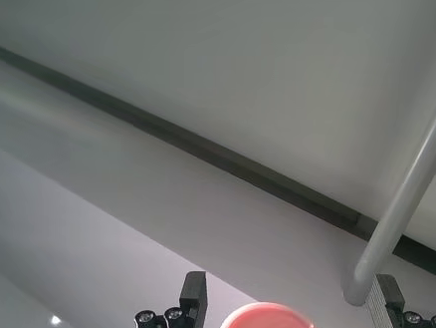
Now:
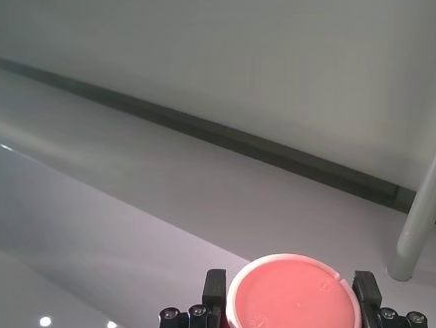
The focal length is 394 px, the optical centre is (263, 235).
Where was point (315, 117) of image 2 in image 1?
[288, 139]
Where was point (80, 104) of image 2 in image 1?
[50, 93]
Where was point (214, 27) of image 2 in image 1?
[199, 39]
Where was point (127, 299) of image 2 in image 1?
[81, 299]
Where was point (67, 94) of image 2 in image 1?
[37, 81]
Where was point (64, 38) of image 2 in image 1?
[40, 24]
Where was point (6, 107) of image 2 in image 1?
out of view
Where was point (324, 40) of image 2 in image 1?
[304, 68]
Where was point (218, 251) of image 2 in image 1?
[182, 261]
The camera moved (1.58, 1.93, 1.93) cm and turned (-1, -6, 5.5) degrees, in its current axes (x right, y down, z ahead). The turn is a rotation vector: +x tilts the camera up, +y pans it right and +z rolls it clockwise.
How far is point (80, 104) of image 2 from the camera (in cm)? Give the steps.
Match in image 1: (50, 93)
Lens distortion: small
Corrected for the turn = (50, 93) rotated by (1, 6, -5.5) degrees = (87, 111)
Parallax in x = 87 - 80 = 7 px, too small to triangulate
Estimated depth: about 131.2 cm
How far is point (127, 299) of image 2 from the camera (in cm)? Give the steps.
Match in image 1: (81, 299)
Lens distortion: small
Corrected for the turn = (81, 299) rotated by (1, 6, -5.5) degrees = (136, 304)
Parallax in x = 136 - 127 = 9 px, too small to triangulate
Estimated depth: about 116.5 cm
